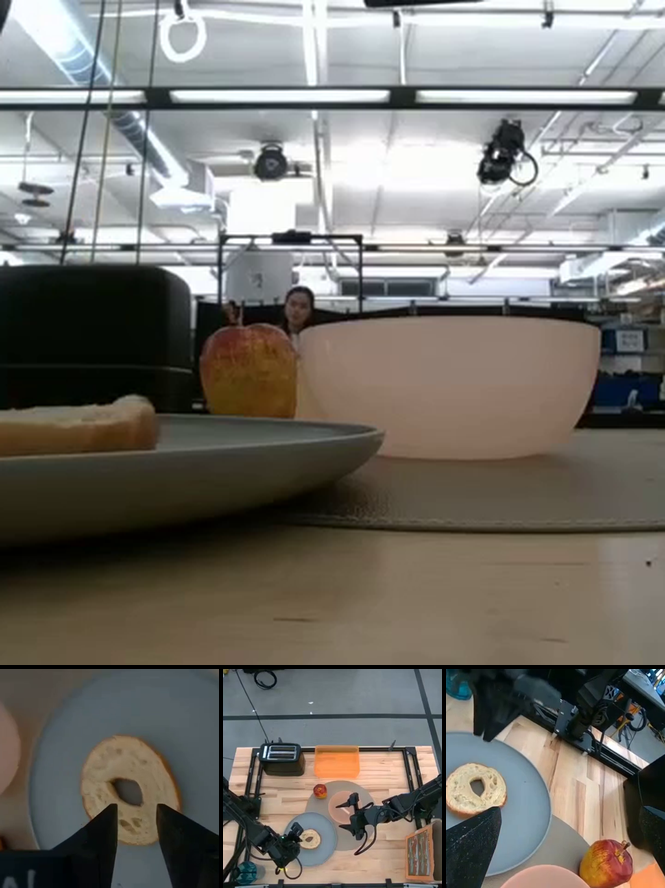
### What's the distance from my viewpoint to the surface at (86,708)? Answer in centimeters. Round it. Number only.
24

### Tell me which of the surface at (112,859) and the bagel at pixel (128,787) is more distant from the lens.
bagel at pixel (128,787)

### Give an estimate of the distance between the bagel at pixel (128,787) and the surface at (138,713). Answer in centimeters. Round it. Number only.
8

